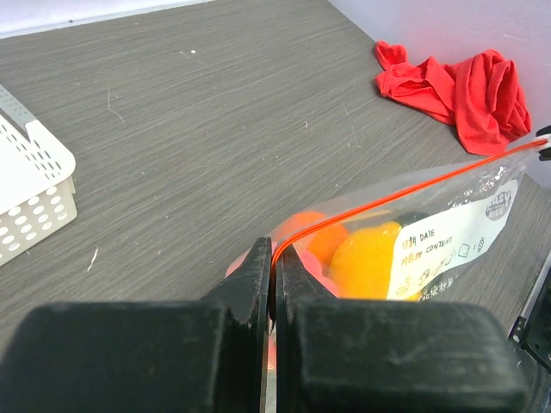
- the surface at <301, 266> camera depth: 0.109 meters
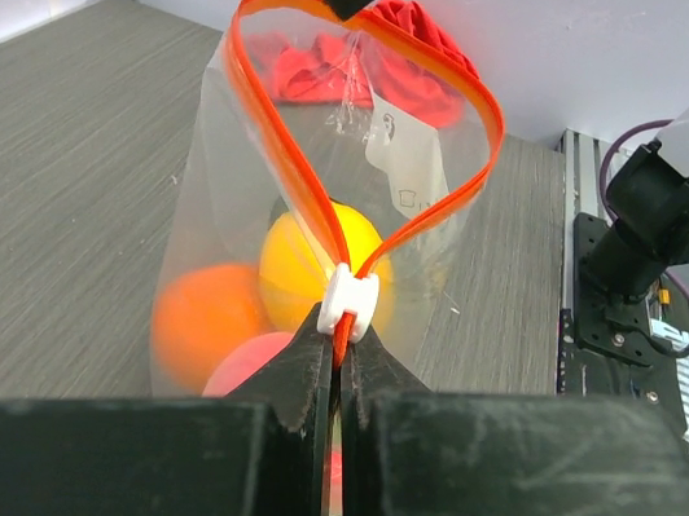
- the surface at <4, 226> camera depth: 0.420 meters
